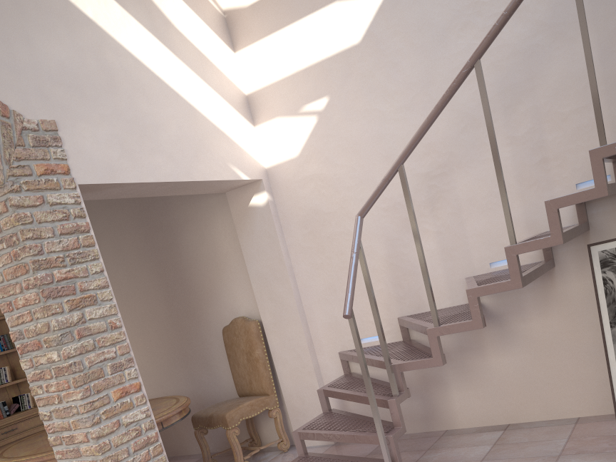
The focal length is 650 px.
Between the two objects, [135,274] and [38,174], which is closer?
[38,174]

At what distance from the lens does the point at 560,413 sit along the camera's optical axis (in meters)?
4.35

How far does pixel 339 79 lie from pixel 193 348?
2.70 m

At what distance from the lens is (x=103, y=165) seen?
13.3 feet

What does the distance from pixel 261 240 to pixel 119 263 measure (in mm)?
1751

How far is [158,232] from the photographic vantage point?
6126mm

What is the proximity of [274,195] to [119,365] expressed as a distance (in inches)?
86.6

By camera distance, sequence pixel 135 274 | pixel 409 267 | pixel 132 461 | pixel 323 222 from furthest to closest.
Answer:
pixel 135 274, pixel 323 222, pixel 409 267, pixel 132 461

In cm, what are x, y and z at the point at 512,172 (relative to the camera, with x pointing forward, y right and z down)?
(445, 136, -38)

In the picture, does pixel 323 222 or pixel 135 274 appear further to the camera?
pixel 135 274

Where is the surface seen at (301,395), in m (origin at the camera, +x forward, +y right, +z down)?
(5.37, -0.06, 1.37)

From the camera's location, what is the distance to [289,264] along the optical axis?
17.7 ft

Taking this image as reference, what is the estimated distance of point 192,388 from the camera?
6.13 meters

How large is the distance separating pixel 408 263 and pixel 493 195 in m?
0.78

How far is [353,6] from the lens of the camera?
4968 mm

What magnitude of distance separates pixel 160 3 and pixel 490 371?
11.2 ft

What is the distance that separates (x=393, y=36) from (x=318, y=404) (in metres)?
2.80

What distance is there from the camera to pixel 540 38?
4330 millimetres

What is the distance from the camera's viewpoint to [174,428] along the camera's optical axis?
6321 millimetres

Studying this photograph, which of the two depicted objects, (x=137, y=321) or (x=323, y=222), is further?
(x=137, y=321)

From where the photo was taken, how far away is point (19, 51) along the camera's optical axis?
3.82 meters

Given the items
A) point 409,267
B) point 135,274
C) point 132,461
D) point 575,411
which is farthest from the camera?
point 135,274

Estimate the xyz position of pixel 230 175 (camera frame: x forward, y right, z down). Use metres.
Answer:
(5.05, -0.56, -0.38)
